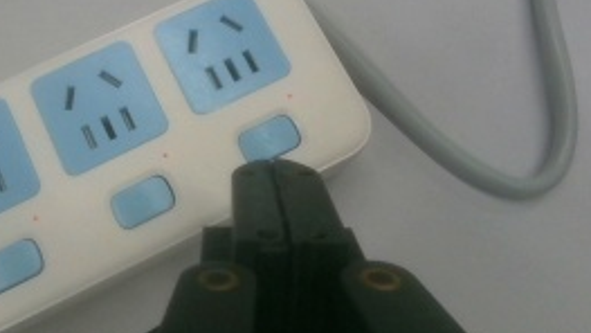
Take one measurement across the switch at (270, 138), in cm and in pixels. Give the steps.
Real span ≈ 1.7 cm
Edges: (244, 152), (294, 127)
Span in pixels = √((294 − 244)² + (152 − 127)²) = 56 px
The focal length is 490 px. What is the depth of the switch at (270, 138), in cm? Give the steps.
Depth = focal length × real span / span in pixels = 490 × 1.7 / 56 = 14.9 cm
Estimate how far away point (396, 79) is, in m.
0.184
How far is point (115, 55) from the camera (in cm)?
15.4
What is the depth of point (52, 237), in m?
0.142
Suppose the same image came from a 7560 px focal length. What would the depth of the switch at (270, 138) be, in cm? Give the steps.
Depth = focal length × real span / span in pixels = 7560 × 1.7 / 56 = 229.5 cm
